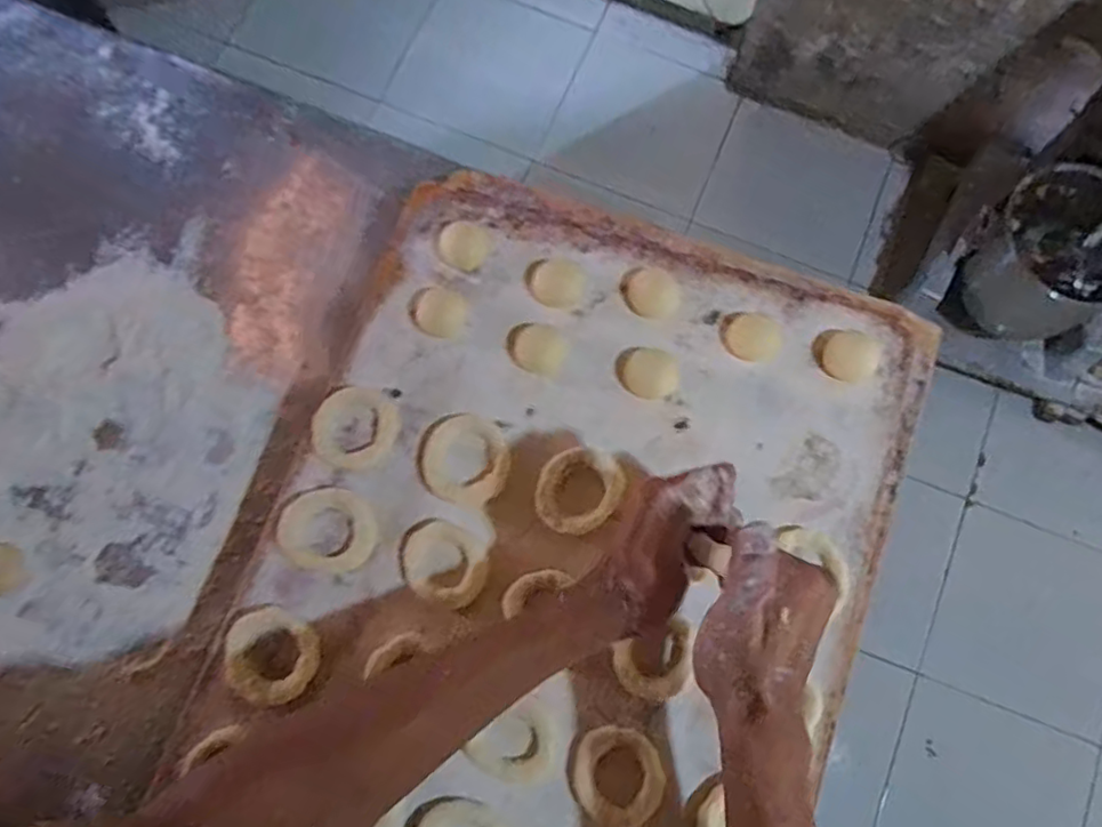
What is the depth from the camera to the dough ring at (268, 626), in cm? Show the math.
Edges: (270, 606), (270, 707)
Physical size across the line of sight ≈ 6.8 cm
Size in the image = 707 - 606 = 101 px
Focal length ≈ 700 px
Depth = focal length * physical size / size in the image = 700 * 6.8 / 101 = 47.1 cm
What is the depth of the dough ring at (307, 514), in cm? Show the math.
Edges: (274, 531), (378, 531)
Physical size across the line of sight ≈ 7.2 cm
Size in the image = 378 - 274 = 104 px
Depth = focal length * physical size / size in the image = 700 * 7.2 / 104 = 48.5 cm
